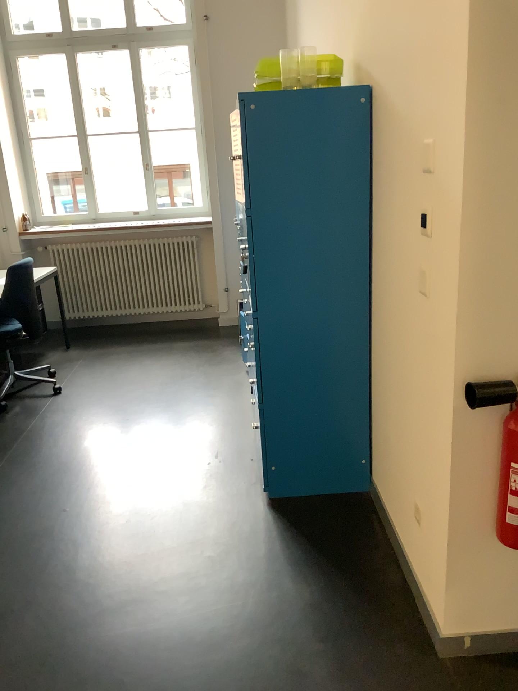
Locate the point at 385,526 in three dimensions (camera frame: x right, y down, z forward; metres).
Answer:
(0.53, 0.78, 2.38)

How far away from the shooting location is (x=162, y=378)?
4258mm

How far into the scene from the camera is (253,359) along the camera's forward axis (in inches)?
97.4

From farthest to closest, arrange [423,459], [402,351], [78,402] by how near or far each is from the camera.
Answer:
[78,402]
[402,351]
[423,459]

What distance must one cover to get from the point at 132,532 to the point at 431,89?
204 centimetres

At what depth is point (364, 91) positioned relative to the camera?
2.17 m

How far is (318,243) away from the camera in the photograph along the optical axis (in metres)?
2.33

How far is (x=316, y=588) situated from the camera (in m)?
2.08

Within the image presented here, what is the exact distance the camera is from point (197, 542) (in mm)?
2387

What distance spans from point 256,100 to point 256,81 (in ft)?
1.04

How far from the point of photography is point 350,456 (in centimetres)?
264

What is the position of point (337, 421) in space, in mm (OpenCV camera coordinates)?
(356, 373, 2576)

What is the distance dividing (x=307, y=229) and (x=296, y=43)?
2143 millimetres

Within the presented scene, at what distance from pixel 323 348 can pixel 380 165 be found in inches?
31.1

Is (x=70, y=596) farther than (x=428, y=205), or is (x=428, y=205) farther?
(x=70, y=596)

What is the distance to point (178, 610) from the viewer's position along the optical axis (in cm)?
203

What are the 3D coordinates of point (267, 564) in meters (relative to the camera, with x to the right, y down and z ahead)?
(0.04, 0.88, 2.23)

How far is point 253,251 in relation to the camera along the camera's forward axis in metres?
2.35

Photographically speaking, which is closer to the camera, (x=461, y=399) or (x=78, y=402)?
(x=461, y=399)

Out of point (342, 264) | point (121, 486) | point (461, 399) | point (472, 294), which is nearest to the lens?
point (472, 294)

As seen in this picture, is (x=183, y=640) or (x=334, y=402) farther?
(x=334, y=402)

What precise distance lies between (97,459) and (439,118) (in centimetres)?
245

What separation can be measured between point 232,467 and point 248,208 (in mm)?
1359
